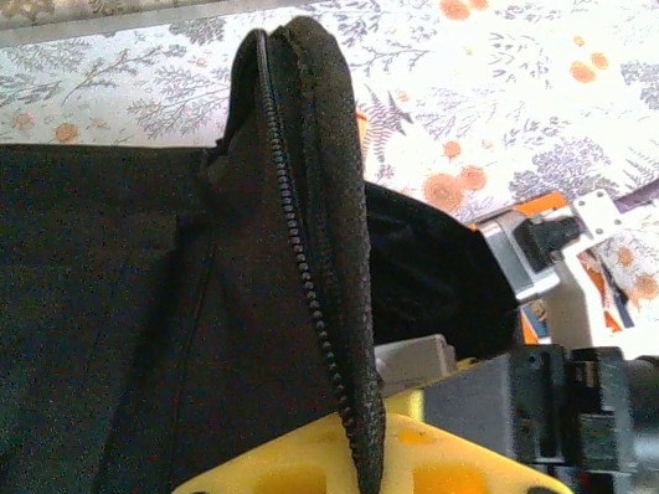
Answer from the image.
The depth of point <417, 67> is 22 in.
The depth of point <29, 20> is 20 in.
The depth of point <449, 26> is 23 in.
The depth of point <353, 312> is 3 in.
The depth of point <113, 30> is 20 in.
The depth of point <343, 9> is 22 in.
